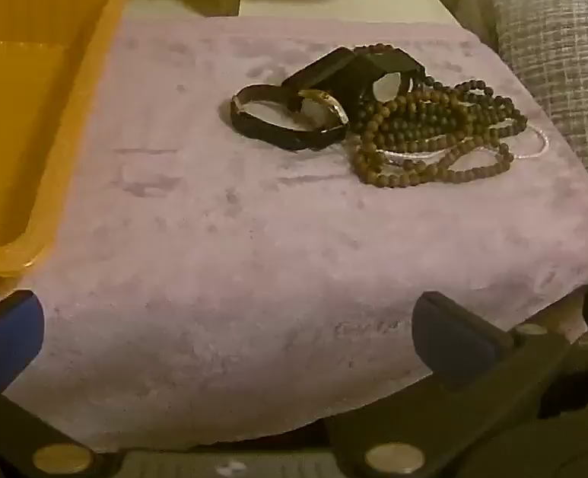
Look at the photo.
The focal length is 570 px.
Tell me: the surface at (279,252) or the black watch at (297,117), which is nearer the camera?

the surface at (279,252)

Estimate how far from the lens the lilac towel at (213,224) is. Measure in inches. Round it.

12 in or so.

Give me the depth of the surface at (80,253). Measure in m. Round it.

It's 0.26 m away.

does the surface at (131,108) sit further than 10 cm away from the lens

Yes.

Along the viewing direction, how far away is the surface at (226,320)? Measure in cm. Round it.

27 cm.

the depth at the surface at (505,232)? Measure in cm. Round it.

I'd say 34 cm.

